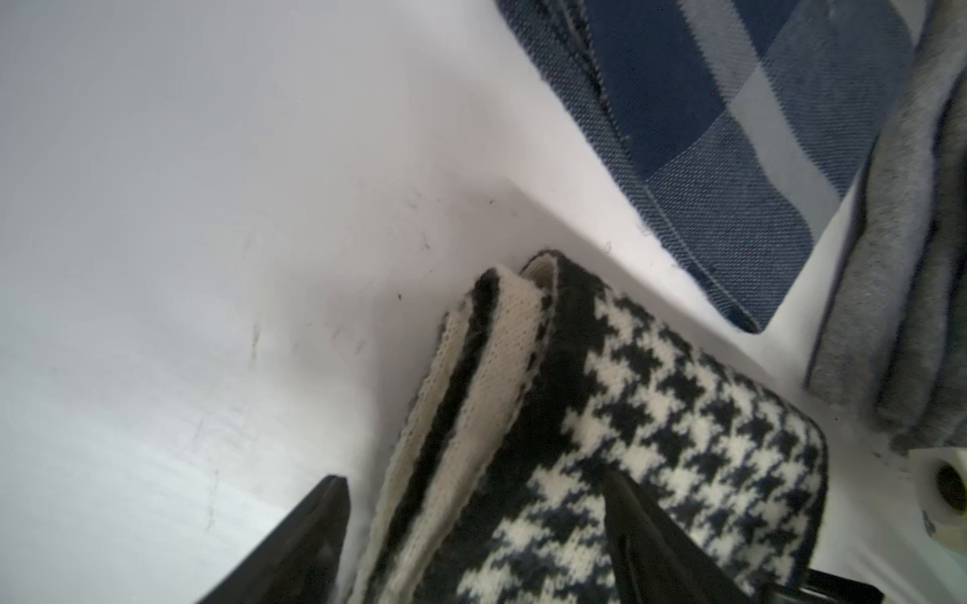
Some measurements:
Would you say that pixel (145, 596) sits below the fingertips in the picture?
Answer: yes
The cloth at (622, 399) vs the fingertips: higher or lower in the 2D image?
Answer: higher
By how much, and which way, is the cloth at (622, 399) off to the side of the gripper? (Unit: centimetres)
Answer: right: 4.9
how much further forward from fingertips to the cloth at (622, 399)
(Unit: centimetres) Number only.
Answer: 2.6
